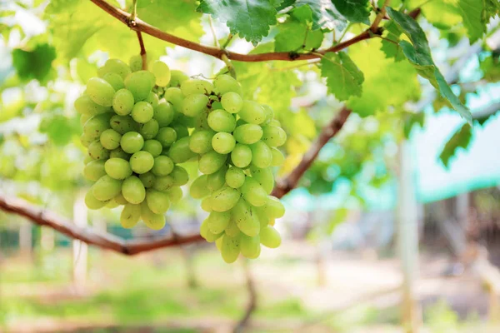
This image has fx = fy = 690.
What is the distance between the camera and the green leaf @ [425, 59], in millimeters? 598mm
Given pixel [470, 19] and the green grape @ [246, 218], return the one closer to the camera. the green grape @ [246, 218]
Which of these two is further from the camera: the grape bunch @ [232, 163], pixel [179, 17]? pixel [179, 17]
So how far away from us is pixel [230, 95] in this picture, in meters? 0.596m
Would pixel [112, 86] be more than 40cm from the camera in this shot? yep
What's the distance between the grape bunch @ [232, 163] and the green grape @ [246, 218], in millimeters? 53mm
